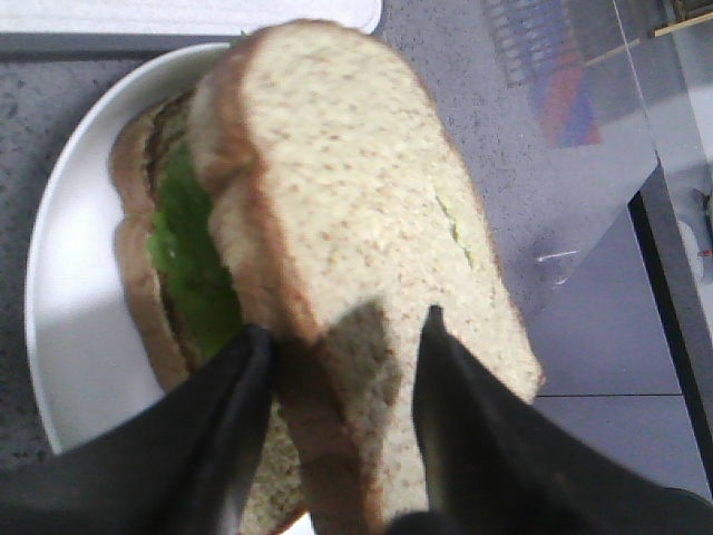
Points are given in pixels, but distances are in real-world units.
direct distance the point at (x=351, y=382)–the point at (x=187, y=370) - 5.3 centimeters
closer to camera (the point at (x=351, y=382) vs the point at (x=458, y=290)) - The point at (x=351, y=382)
depth excess of the point at (x=547, y=124) over the point at (x=108, y=158) - 32.0 centimeters
the point at (x=109, y=331) distance to camera - 15.3 centimeters
distance from camera to the point at (x=658, y=379) - 92.2 centimeters
the point at (x=187, y=370) camera distance - 15.0 centimeters
line length the point at (x=658, y=379) to the point at (x=109, y=331) - 98.0 centimeters
the point at (x=108, y=158)–the point at (x=547, y=124) distance - 40.5 centimeters
